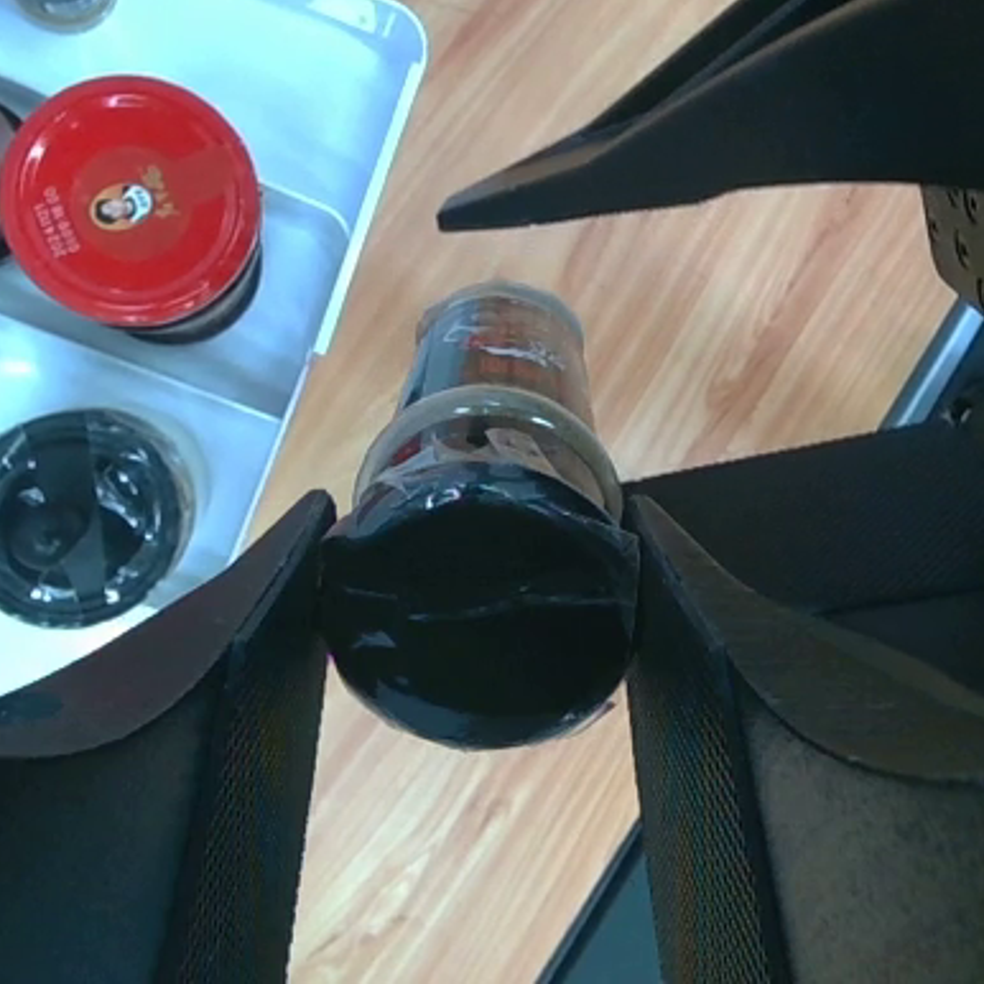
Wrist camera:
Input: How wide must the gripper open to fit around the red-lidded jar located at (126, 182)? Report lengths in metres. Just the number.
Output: 0.064
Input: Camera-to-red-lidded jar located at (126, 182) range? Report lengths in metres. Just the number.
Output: 0.259
